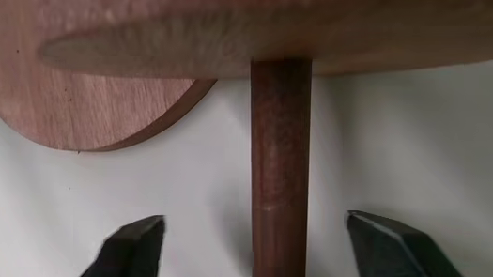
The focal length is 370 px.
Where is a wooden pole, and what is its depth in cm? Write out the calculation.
Pixel: (281, 239)
Edges: (253, 238), (306, 238)
Size in the image = 306 − 253 = 53 px
Actual size ≈ 1.2 cm
Distance = focal length × actual size / size in the image = 370 × 1.2 / 53 = 8.4 cm
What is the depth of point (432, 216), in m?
0.10
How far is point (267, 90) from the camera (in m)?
0.07
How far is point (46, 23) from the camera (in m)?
0.05
